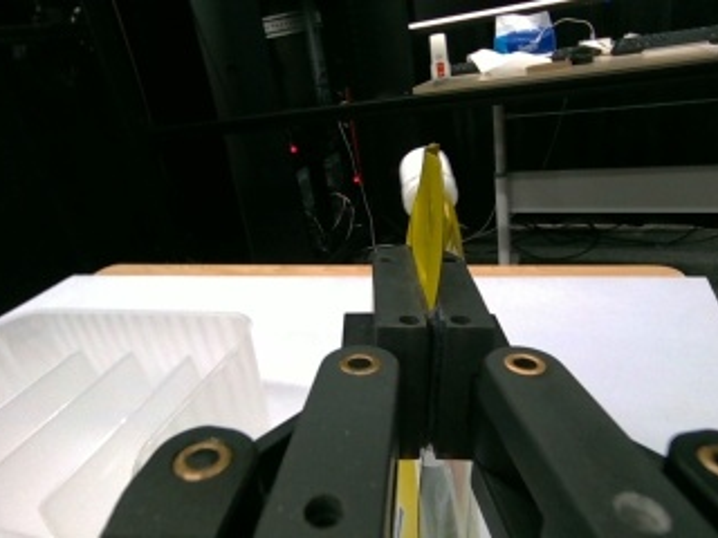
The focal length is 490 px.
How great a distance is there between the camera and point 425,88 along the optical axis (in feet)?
3.91

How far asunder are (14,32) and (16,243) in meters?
0.51

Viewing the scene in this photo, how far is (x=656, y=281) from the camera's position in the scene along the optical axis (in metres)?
0.42

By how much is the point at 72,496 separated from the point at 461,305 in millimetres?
258

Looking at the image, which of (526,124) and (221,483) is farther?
(526,124)

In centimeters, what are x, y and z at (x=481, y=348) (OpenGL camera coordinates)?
(2.0, -1.3, -7.8)

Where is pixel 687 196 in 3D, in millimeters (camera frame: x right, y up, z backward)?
(1015, 225, -1467)

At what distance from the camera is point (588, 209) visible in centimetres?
160.7

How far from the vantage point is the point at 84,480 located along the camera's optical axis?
258 millimetres

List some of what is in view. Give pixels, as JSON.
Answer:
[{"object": "pouch", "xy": [434, 211]}]

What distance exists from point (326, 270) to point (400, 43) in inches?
46.30

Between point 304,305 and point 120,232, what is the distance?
1.25 meters

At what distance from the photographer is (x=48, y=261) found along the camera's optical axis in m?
1.33

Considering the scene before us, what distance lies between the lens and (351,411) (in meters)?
0.06

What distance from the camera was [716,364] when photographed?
32.2cm

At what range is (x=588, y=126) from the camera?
1.69 metres

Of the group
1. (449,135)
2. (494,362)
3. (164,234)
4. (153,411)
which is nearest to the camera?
(494,362)

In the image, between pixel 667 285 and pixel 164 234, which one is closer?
pixel 667 285
